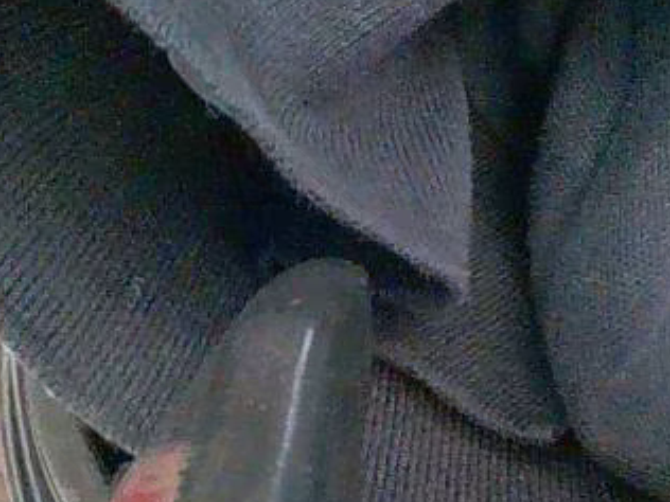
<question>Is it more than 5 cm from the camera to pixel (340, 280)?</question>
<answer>yes</answer>
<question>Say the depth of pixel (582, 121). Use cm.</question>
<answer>It's 12.1 cm away.</answer>
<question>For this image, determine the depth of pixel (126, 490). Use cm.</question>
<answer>Close to 6.5 cm.</answer>
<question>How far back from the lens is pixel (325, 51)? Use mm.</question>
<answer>Close to 95 mm.</answer>
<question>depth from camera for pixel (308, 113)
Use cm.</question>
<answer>Roughly 9.6 cm from the viewpoint.</answer>
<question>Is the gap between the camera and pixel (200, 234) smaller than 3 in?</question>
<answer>no</answer>
